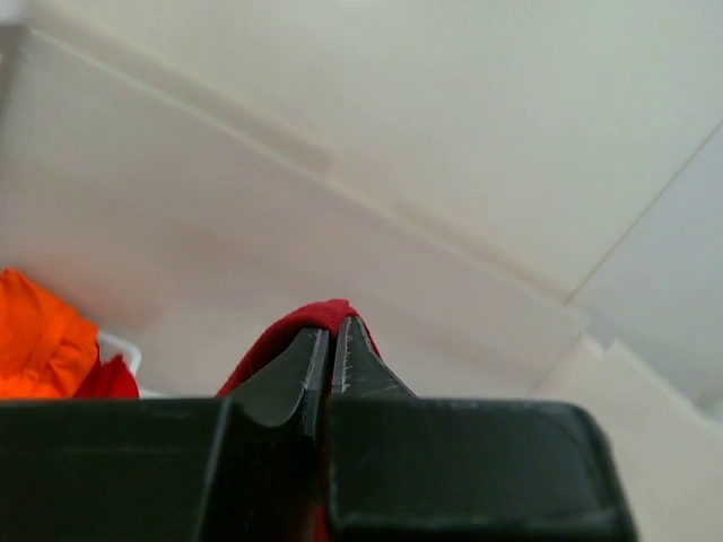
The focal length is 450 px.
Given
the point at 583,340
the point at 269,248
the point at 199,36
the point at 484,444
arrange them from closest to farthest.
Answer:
1. the point at 484,444
2. the point at 199,36
3. the point at 269,248
4. the point at 583,340

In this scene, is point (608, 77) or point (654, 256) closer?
point (608, 77)

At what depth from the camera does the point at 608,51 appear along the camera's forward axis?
2.447 ft

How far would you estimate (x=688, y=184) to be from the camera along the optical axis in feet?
2.904

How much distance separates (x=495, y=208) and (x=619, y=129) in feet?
0.864

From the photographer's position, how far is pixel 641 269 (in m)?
0.968

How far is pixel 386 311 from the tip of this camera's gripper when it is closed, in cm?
77.4

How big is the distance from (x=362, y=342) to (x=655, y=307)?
1153 mm

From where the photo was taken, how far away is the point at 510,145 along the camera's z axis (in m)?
0.799

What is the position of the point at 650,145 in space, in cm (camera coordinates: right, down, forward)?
(56.5, -24.8, 83.4)

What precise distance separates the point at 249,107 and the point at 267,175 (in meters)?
0.110

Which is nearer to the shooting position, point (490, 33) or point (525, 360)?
point (490, 33)

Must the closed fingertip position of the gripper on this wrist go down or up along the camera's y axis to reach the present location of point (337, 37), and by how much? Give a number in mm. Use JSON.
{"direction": "up", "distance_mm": 386}

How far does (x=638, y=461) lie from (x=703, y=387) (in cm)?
48.9

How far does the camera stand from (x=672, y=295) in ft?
3.331

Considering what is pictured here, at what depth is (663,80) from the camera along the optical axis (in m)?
0.780

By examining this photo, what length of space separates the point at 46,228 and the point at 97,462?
0.856 metres

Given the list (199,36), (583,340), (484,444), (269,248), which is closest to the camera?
(484,444)

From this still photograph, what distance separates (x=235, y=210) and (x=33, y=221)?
12.83 inches

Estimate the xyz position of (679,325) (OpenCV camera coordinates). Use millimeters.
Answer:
(791, 122, 1062)

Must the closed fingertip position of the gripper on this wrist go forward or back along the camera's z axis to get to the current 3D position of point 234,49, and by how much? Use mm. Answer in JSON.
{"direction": "forward", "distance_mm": 526}

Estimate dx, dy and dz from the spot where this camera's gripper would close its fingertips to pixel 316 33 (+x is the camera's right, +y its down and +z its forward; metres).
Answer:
(-0.050, -0.390, 0.530)

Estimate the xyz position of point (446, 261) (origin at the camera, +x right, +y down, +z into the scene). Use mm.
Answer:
(188, -28, 889)

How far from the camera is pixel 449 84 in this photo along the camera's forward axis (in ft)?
2.419

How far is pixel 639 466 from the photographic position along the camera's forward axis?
862 millimetres

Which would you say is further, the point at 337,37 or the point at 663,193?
the point at 663,193

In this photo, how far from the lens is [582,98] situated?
777 mm
